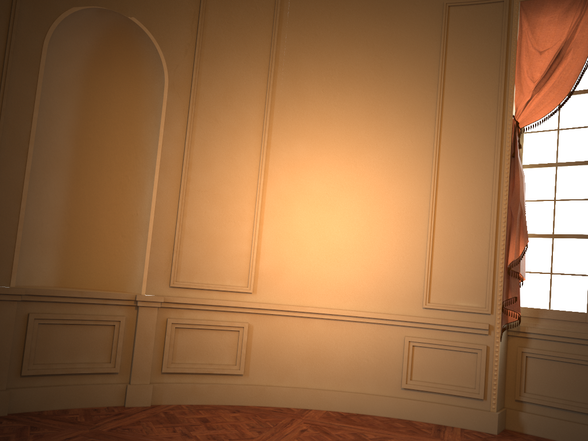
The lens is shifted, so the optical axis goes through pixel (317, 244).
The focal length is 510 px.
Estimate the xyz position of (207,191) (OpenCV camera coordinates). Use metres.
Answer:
(-0.96, -0.46, 4.43)

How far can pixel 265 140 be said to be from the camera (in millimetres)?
4579

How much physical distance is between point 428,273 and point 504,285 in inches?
25.3

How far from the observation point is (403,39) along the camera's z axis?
474 centimetres

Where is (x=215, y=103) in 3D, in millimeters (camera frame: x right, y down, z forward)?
(-898, -1237, 4489)

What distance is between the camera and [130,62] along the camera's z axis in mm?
4473

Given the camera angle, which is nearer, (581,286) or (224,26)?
(581,286)

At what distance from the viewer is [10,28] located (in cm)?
359

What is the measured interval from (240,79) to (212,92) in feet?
0.93

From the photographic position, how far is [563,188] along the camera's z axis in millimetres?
4346

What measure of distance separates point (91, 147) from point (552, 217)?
402cm

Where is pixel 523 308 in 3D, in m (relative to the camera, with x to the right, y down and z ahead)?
(1.78, 0.56, 4.40)

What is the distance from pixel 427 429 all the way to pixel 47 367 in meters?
2.97

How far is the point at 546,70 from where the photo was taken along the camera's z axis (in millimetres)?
4280

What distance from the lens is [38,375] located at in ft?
12.3

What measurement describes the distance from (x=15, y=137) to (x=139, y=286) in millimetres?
1430

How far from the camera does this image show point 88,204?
4.39 meters

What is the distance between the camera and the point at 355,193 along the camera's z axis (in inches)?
183

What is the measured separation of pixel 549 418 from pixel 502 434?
1.34 feet

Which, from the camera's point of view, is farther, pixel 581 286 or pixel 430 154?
pixel 430 154
